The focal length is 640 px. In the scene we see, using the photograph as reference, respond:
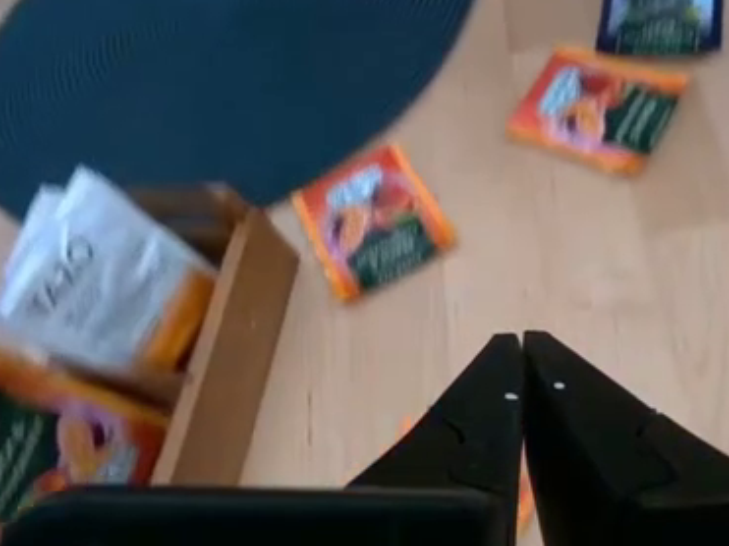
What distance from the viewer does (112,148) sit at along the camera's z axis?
16.40 inches

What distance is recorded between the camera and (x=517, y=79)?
1.124 ft

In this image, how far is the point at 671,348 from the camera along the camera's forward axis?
252mm

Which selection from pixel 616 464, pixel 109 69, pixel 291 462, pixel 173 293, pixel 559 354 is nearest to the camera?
pixel 616 464

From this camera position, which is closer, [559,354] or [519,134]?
[559,354]

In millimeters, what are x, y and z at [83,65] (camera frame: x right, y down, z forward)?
(-194, -145, 466)

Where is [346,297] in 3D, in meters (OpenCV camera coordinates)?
(-0.007, 0.012, 0.312)

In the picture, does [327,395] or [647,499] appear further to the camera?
[327,395]

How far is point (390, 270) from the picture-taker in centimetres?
31.0

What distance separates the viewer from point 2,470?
24.4 cm

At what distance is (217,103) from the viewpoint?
0.41 metres

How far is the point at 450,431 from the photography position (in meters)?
0.07

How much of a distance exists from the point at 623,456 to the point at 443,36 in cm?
35.1

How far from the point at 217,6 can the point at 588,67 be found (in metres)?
0.27

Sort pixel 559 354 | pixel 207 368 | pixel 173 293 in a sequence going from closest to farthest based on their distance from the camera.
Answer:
pixel 559 354 → pixel 207 368 → pixel 173 293

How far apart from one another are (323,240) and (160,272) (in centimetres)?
7.8

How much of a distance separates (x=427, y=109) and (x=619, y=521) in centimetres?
32.0

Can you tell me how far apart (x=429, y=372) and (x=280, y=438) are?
0.239 feet

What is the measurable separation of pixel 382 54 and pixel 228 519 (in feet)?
1.23

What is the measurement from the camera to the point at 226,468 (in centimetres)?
28.0

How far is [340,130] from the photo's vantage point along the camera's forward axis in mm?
363

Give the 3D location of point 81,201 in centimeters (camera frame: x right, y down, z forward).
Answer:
(-11.5, -3.0, 27.8)

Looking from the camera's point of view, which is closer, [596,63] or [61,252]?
[61,252]
